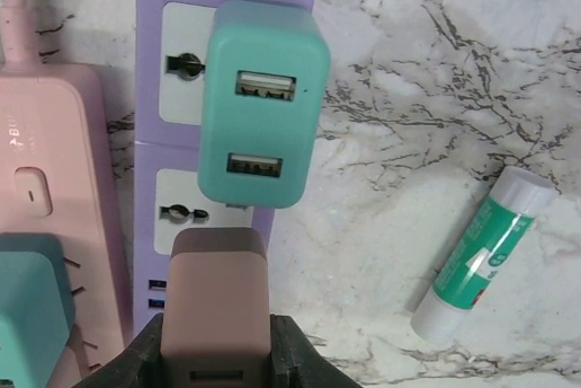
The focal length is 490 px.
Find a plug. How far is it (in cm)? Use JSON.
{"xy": [214, 336], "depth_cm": 11.4}
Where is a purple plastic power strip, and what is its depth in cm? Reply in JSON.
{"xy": [168, 140], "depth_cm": 15.4}
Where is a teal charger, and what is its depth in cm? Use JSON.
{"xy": [2, 319], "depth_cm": 14.0}
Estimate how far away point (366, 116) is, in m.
0.181
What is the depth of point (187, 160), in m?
0.158
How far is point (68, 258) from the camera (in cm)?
18.2
